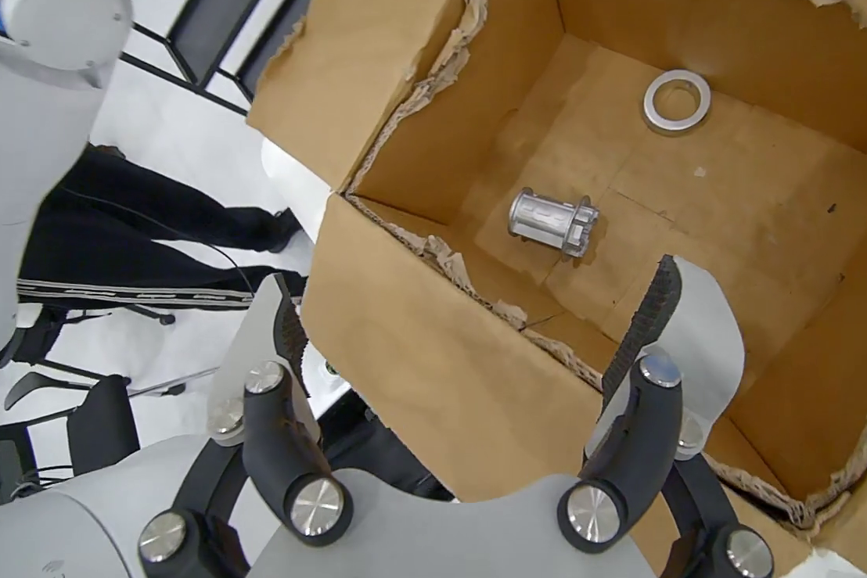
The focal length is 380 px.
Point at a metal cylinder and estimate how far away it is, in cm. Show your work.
Pixel: (537, 217)
Edges: (513, 203), (590, 230)
Span in the image = √((590 − 513)² + (230 − 203)²) = 82 px
True span ≈ 6.7 cm
Distance from the camera = focal length × true span ÷ span in the image = 380 × 6.7 ÷ 82 = 31.0 cm
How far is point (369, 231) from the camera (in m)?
0.25
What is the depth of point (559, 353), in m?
0.20
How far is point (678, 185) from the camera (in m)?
0.31
